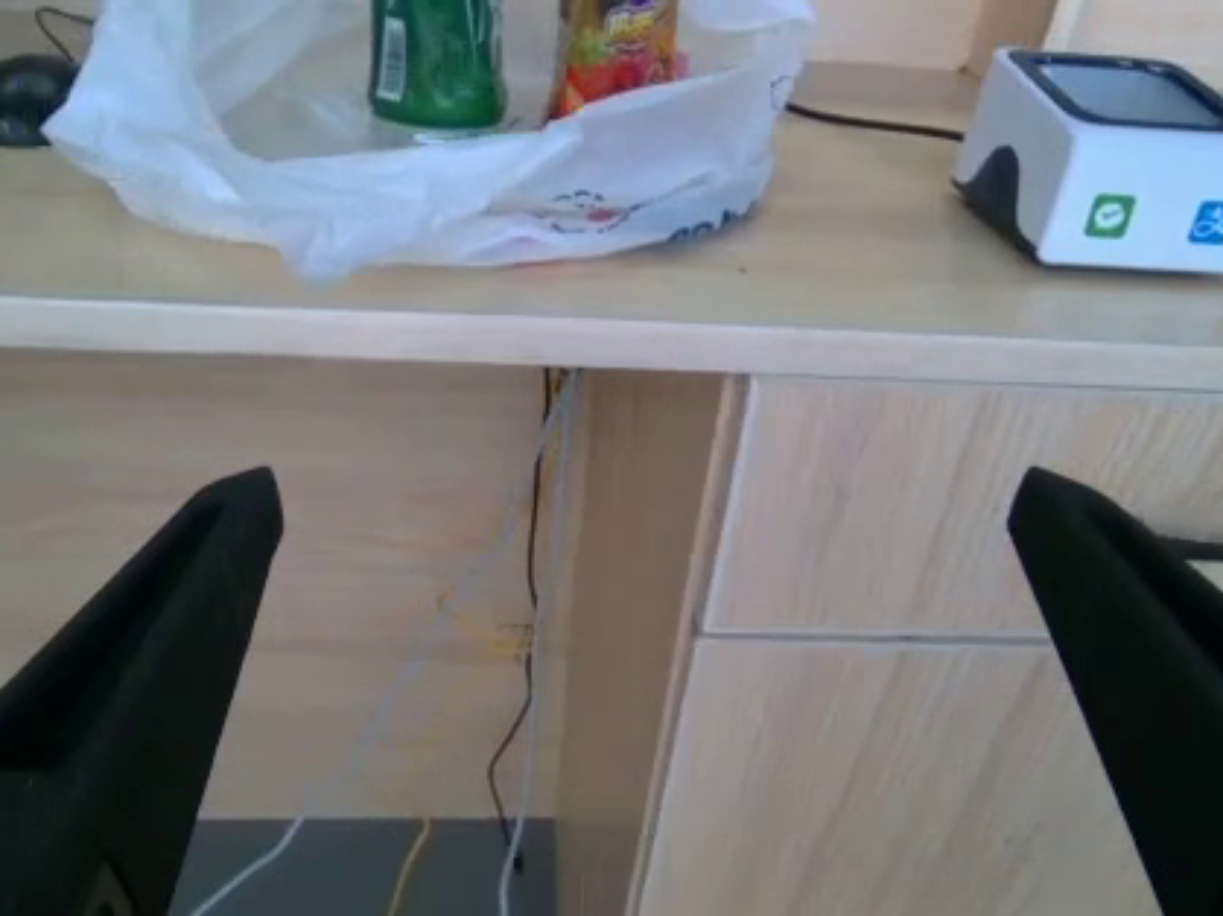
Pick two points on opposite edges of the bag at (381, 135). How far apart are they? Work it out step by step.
Real size ~ 28.7 cm
Edges: (51, 135), (769, 135)
Apparent size = 769 - 51 = 718 px
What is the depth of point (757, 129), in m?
0.423
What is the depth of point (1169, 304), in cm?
38.5
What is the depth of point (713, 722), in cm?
48.8
